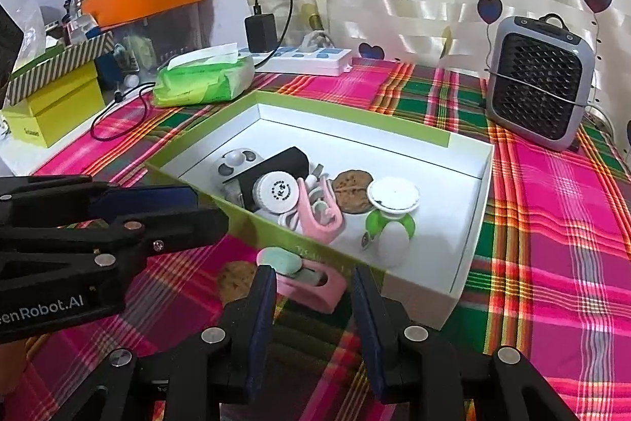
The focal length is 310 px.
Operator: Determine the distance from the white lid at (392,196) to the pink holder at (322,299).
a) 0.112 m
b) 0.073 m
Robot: b
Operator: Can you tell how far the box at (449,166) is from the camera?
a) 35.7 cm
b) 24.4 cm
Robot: b
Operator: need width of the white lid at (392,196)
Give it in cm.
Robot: 3.1 cm
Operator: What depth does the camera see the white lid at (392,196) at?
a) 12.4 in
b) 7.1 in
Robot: b
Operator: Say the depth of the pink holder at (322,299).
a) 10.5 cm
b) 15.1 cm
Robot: b
